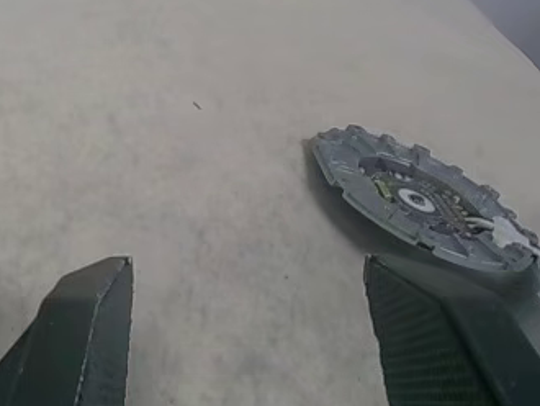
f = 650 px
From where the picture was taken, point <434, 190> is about 26 centimeters away.
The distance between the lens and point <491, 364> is 7 centimeters.
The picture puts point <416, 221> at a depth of 23 centimeters.
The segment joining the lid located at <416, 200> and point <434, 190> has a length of 2 centimeters.
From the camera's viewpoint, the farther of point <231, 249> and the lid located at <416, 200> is the lid located at <416, 200>.
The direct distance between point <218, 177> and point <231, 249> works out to 3 centimeters.
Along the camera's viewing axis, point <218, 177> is 20 centimeters out.
